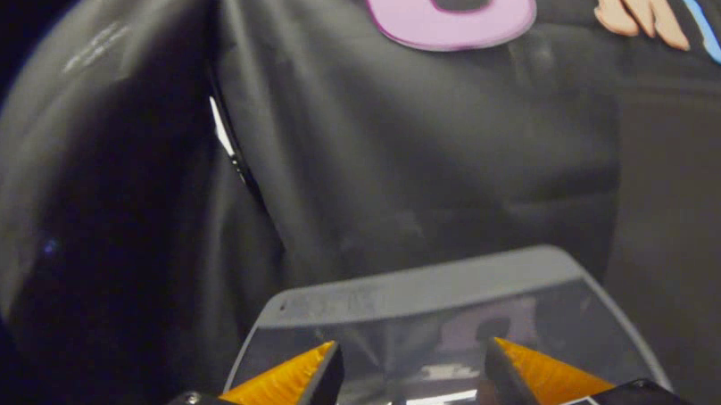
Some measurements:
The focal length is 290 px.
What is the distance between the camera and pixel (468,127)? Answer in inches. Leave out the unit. 16.4
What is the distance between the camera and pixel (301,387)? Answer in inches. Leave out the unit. 3.7
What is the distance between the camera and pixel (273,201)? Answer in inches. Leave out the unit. 15.7
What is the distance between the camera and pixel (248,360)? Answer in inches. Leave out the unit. 9.5
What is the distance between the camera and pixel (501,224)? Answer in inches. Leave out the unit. 18.1
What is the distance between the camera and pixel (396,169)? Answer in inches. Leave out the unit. 18.2
